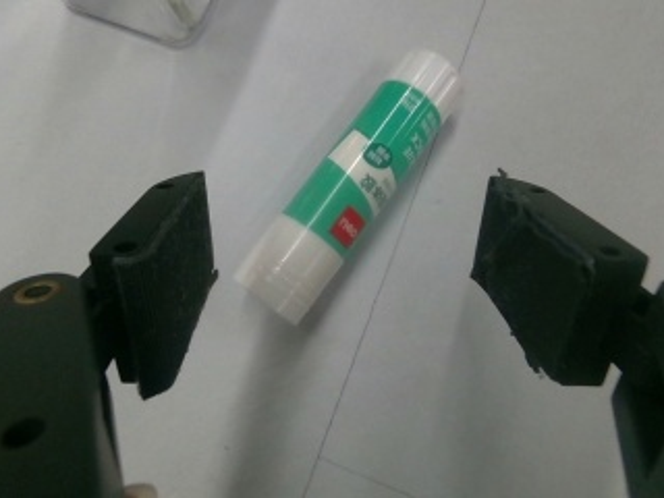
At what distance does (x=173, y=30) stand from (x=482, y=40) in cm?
11.9

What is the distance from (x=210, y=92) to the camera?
171mm

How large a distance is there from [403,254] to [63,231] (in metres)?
0.124

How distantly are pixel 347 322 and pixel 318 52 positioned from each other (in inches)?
4.05

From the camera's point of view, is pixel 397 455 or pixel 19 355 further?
pixel 397 455

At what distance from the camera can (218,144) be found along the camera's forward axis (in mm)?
167

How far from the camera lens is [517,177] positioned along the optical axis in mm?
163

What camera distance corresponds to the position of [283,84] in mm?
171

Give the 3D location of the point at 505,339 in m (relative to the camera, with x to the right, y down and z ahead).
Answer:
(0.058, 0.030, 0.152)

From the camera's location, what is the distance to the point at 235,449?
0.146m

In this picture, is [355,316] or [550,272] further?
[355,316]

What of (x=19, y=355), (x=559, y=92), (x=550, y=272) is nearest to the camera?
(x=19, y=355)

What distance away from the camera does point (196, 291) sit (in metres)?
0.098

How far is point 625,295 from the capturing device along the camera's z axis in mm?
76

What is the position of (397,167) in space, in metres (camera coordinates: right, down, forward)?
(0.020, -0.026, 0.143)

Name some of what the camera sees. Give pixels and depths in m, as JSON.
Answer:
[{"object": "stick", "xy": [353, 196], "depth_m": 0.137}]

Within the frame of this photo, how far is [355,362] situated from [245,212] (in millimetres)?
65

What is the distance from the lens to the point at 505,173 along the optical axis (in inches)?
6.37
